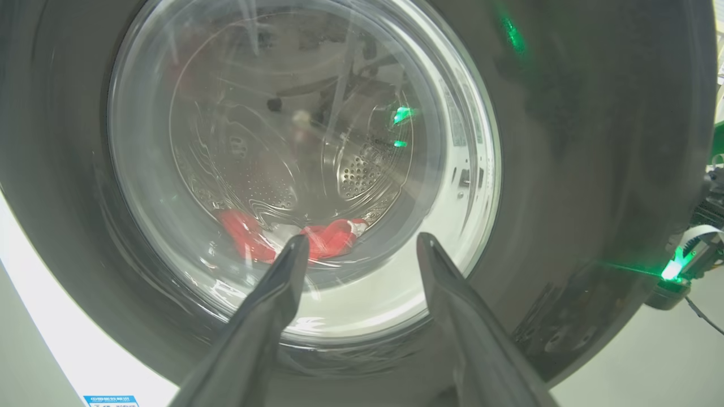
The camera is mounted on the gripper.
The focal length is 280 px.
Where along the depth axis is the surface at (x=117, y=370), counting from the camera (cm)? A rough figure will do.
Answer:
34 cm from the camera.
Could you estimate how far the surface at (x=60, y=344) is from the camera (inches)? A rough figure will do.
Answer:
I'd estimate 12 in.
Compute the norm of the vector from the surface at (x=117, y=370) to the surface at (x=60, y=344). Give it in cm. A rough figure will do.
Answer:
7 cm
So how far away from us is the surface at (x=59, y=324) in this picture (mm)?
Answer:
Maybe 292 mm.
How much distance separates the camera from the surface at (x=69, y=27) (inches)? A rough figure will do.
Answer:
It's roughly 7 in from the lens.
